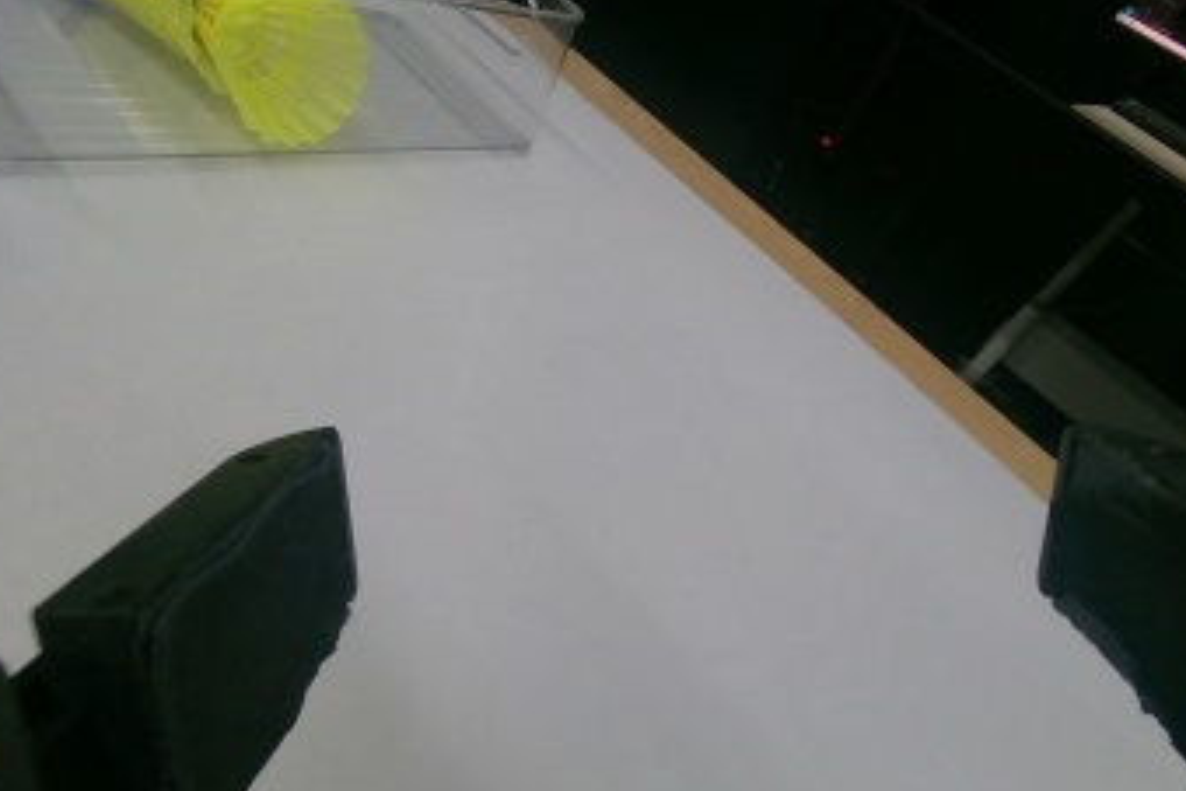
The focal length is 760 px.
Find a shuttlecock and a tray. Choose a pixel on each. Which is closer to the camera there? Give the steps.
Shuttlecock: at (267, 43), depth: about 28.4 cm
Tray: at (421, 117), depth: about 35.7 cm
Compare the depths: 28.4 < 35.7
Closer: shuttlecock
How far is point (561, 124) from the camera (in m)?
0.466
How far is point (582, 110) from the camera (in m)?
0.497
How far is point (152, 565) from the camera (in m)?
0.061
